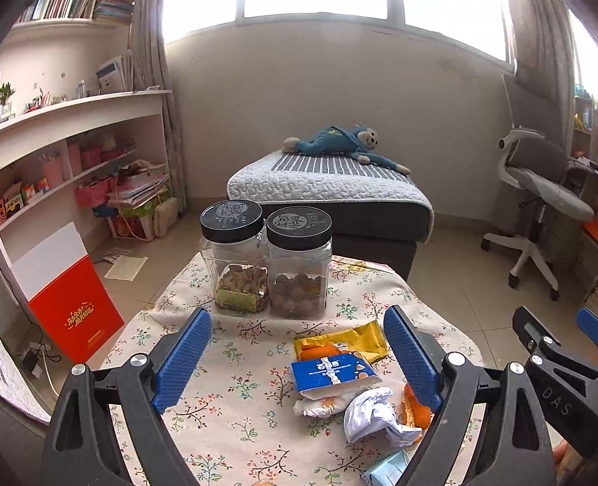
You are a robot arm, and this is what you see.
Operator: Estimate the distance between the camera and the spot at pixel [254, 129]. Measure in m.
Robot: Seen from the camera, the spot at pixel [254, 129] lies at a depth of 1.094 metres.
Operator: What's the distance between the spot at pixel [493, 243] and the spot at pixel [171, 234]? Measure in m.
Robot: As the crow flies, the spot at pixel [493, 243] to the spot at pixel [171, 234] is 1.799 metres.
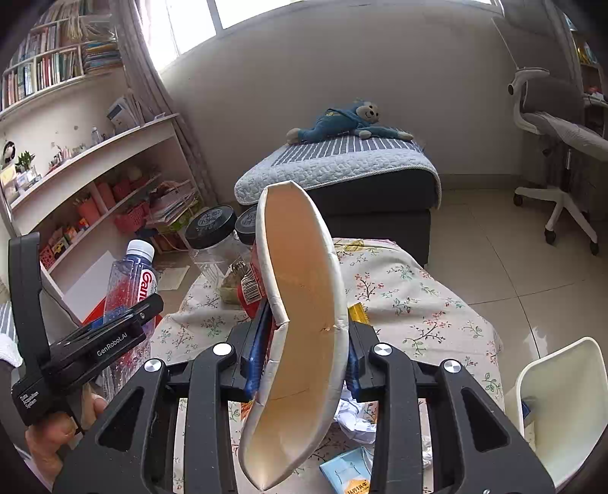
Operator: Estimate the distance between the camera and the spot at pixel [241, 185]. Measure in m.
Robot: Seen from the camera, the spot at pixel [241, 185] lies at a depth of 0.666 metres.
Operator: What's the distance between the spot at pixel [128, 146] and the spot at pixel [260, 339]? Measure in m.
Robot: As the crow flies, the spot at pixel [128, 146] to the spot at pixel [260, 339] is 1.129 metres.
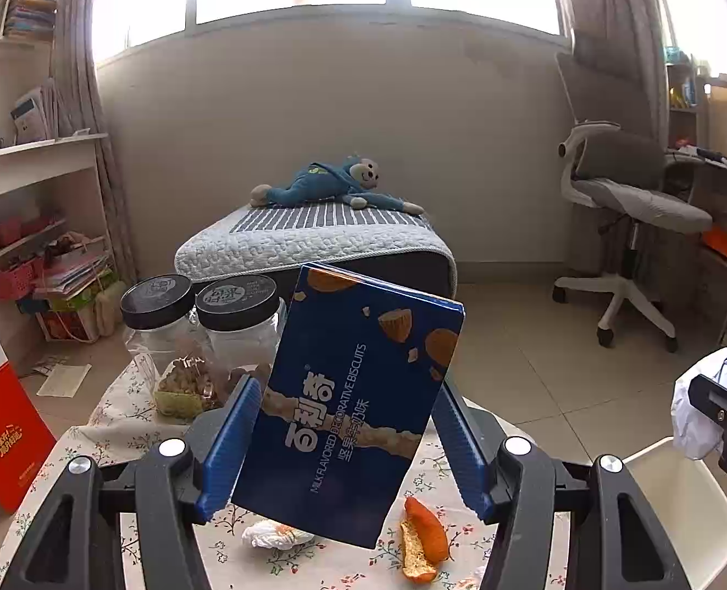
Operator: Estimate the distance between the camera and the spot at pixel [149, 228]. Measure in m.
Robot: Seen from the camera, the spot at pixel [149, 228] lies at a depth of 1.152 metres.
Operator: What's the distance between the spot at pixel [431, 111] and the spot at pixel [538, 389]? Measure in m.
Robot: As the crow flies, the spot at pixel [431, 111] to the spot at pixel [538, 389] is 0.959 metres.
